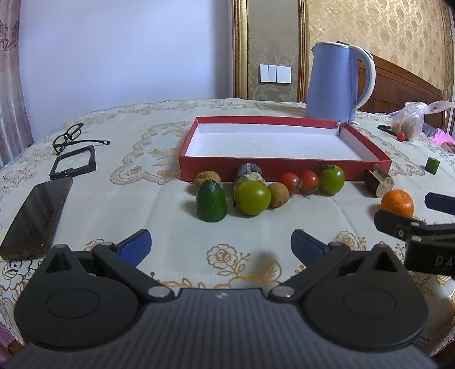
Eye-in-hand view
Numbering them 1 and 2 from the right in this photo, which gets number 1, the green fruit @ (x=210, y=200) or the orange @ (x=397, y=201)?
the orange
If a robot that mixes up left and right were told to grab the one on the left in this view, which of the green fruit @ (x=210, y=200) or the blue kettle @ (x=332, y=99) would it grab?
the blue kettle
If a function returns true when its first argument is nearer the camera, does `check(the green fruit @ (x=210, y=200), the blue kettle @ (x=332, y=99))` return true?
yes
